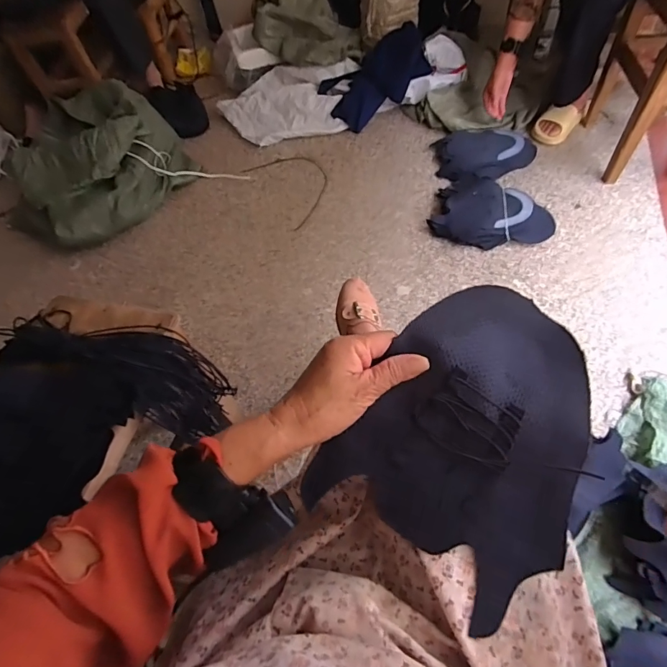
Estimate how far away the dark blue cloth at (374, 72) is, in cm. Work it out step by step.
Edge pixels: (331, 114), (423, 47)
Real size ≈ 40.4 cm
Apparent size = sqrt((423 - 331)^2 + (114 - 47)^2) = 114 px
Focal length ≈ 420 px
Distance = focal length * real size / apparent size = 420 * 40.4 / 114 = 148.8 cm
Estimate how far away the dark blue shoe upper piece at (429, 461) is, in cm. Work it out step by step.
Edge pixels: (573, 335), (411, 544)
Real size ≈ 20.5 cm
Apparent size = sqrt((573 - 411)^2 + (544 - 335)^2) = 264 px
Distance = focal length * real size / apparent size = 420 * 20.5 / 264 = 32.6 cm
